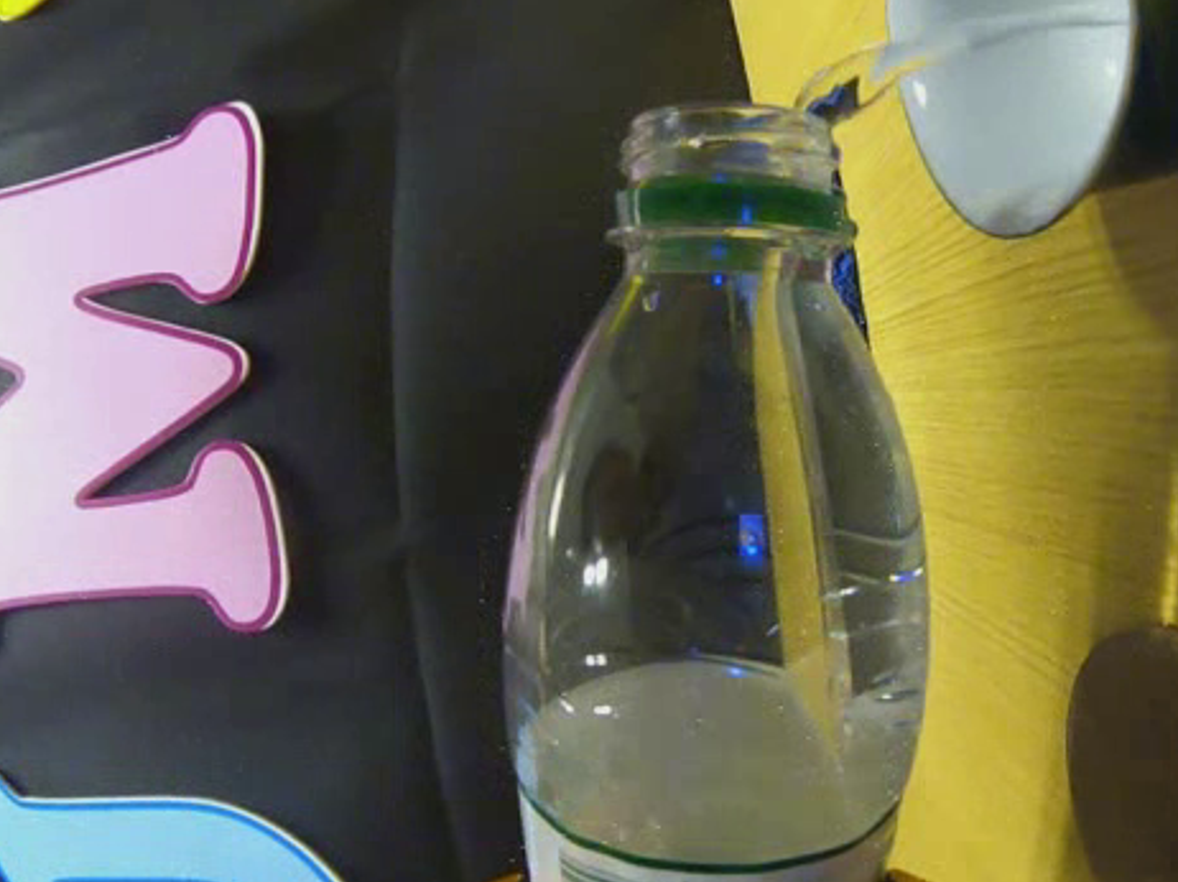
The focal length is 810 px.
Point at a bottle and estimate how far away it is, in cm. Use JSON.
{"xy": [720, 567], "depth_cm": 9.2}
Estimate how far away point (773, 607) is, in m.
0.093
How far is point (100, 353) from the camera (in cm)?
38.7
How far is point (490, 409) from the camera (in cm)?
43.8
